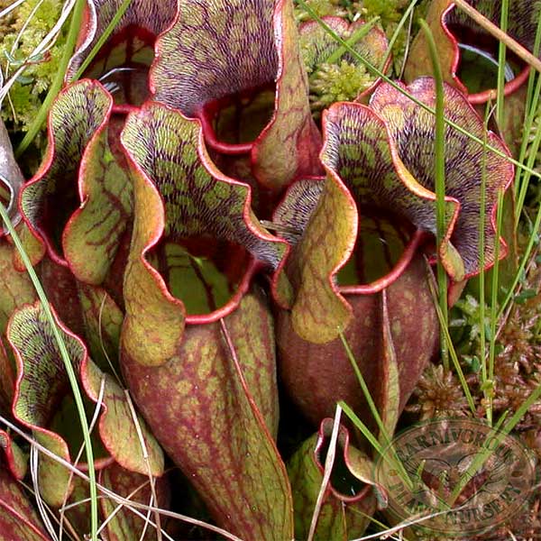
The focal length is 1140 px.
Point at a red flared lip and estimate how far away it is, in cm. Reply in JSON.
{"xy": [250, 225], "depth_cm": 36.8}
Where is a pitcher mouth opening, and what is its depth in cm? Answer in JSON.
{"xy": [203, 273], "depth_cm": 40.6}
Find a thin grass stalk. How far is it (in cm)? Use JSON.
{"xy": [438, 184], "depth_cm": 35.9}
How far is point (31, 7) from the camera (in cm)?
47.1
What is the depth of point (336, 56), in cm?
44.6
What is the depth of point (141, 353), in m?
0.374
